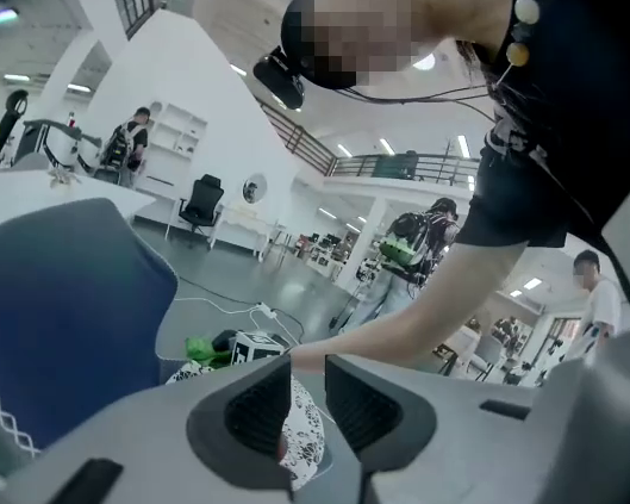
Q: Where along the depth axis is point x=241, y=312, counting from the camera? A rough figure will do.
A: 1.3 meters.
Q: Using depth, how far is point x=191, y=319 from point x=206, y=222? A rough figure will do.
A: 1.6 meters.
Q: Using depth, how far is point x=360, y=118 from point x=448, y=149? A rough figure will do.
A: 1.7 meters.
Q: How far is point x=241, y=312 away from point x=154, y=174? A rough figure will do.
A: 2.1 meters.
Q: Estimate how far from the lens point x=206, y=222 is. A rough figure will do.
A: 2.1 meters.
Q: Please determine whether point x=154, y=174 is closer to the camera than point x=448, y=149. Yes or no?
A: Yes.
Q: I want to know how far point x=191, y=319 is from the camera. A rough figure will do.
A: 0.9 meters.
Q: Is point x=347, y=327 more remote from the camera than point x=360, y=118? Yes or no?
A: No.
